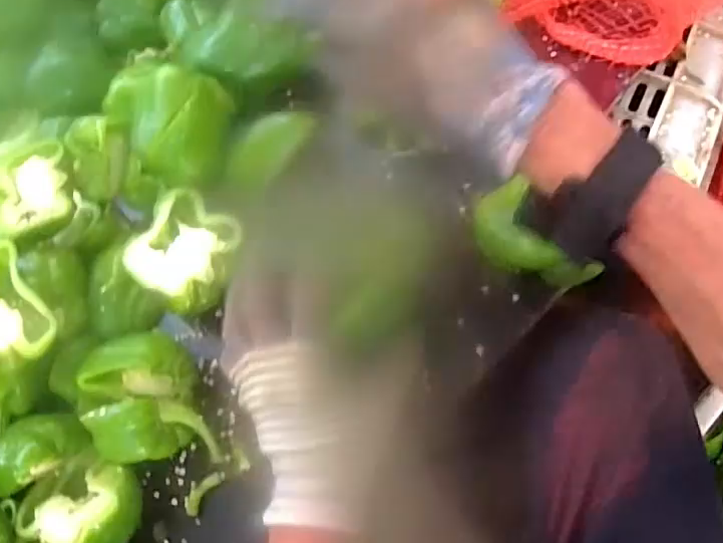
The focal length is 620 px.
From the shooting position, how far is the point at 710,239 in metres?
0.244

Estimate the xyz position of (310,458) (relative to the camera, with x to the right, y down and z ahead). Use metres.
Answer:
(-0.031, 0.109, 0.350)

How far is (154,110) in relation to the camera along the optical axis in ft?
1.418

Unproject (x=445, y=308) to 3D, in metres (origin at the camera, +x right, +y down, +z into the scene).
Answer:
(0.053, 0.023, 0.387)

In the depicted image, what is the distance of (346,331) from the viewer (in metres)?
0.384

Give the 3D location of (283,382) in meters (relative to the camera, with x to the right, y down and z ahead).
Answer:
(-0.045, 0.063, 0.350)

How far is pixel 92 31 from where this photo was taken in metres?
0.603

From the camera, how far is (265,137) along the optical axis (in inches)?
18.70

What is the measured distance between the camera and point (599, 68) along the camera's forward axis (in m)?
0.459

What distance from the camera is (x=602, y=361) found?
32.4 centimetres

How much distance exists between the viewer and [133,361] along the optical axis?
1.270 ft

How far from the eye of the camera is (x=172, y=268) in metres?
0.431
